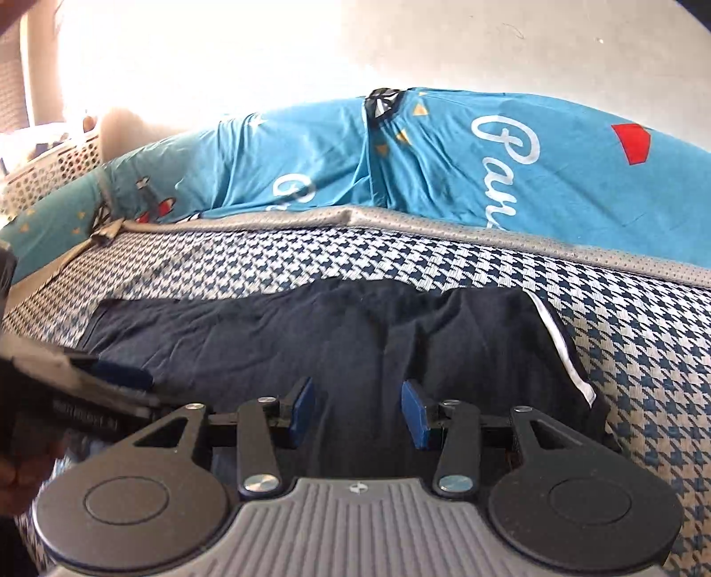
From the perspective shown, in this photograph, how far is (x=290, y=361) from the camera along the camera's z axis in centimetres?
24.5

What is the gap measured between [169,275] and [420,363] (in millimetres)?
362

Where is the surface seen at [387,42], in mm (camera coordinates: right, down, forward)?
(44, -388, 368)

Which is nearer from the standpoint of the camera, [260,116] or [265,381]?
[265,381]

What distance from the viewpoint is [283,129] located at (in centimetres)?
42.7

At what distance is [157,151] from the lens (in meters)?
0.54

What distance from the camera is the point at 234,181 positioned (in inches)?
19.12

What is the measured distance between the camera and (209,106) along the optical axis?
0.53m

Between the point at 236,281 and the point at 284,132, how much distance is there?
0.24 metres

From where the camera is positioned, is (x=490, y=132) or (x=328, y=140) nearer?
(x=490, y=132)

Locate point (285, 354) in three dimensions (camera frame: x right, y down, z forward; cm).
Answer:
(-5.5, 3.5, 25.1)

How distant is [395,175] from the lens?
1.282 feet

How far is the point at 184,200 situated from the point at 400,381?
1.823ft

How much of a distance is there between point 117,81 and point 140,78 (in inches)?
4.70

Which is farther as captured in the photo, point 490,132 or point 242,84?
point 242,84

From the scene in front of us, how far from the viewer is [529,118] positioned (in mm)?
304

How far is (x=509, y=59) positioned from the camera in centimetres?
31.9

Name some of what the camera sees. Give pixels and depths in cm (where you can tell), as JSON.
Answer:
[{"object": "garment", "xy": [267, 337], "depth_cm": 27.0}, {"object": "white perforated basket", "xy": [53, 172]}]
